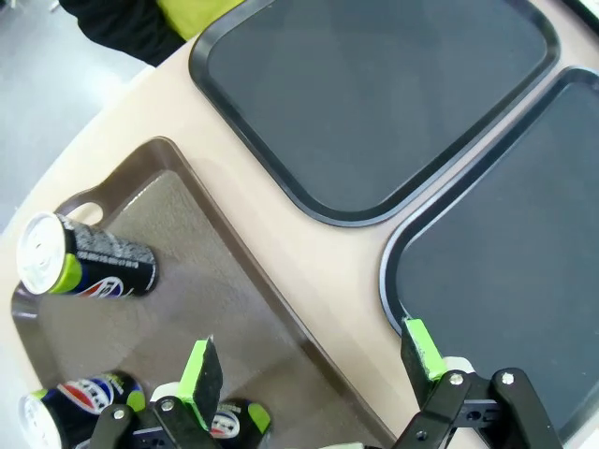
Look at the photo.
[request] Tell me how far into the scene the trays at (375, 93) sits, measured from the camera. Give it in centimeters.
[reply] The camera depth at the trays at (375, 93) is 27.0 centimeters.
[request] Find the distance between pixel (430, 232) and the camera. Give it in centimeters.
[reply] The camera depth at pixel (430, 232) is 25.0 centimeters.
[request] Let me know the depth of pixel (163, 201). Give it in centimeters.
[reply] The camera is separated from pixel (163, 201) by 28.5 centimeters.
[request] Is it pixel (56, 21) or pixel (182, 117) that's farther from the camera?
[reply] Of pixel (56, 21) and pixel (182, 117), the more distant from the viewpoint is pixel (56, 21).
[request] How far is pixel (360, 79) from where the picture was taken? Give it in centimeters.
[reply] Pixel (360, 79) lies at roughly 27.4 centimeters from the camera.
[request] Quick one: depth of pixel (153, 183)? Give it in centimeters.
[reply] Pixel (153, 183) has a depth from the camera of 28.9 centimeters.
